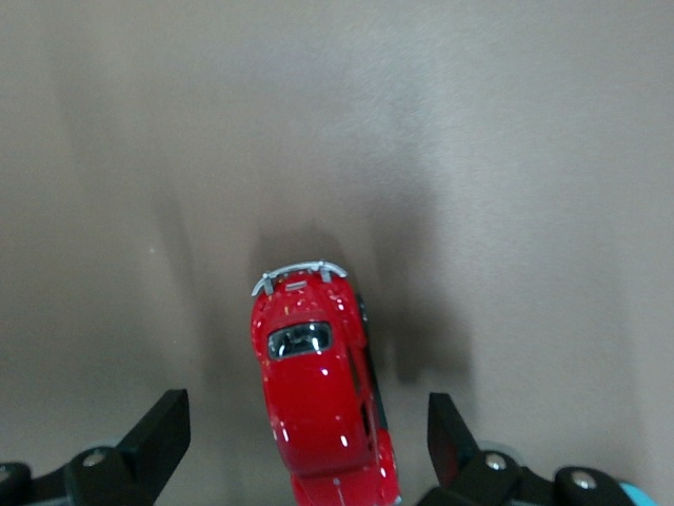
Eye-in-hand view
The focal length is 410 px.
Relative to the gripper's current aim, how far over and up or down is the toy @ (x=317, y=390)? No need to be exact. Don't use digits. zero centimetres to the right, two centimetres up
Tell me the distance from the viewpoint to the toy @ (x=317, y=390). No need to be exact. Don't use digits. fourteen centimetres
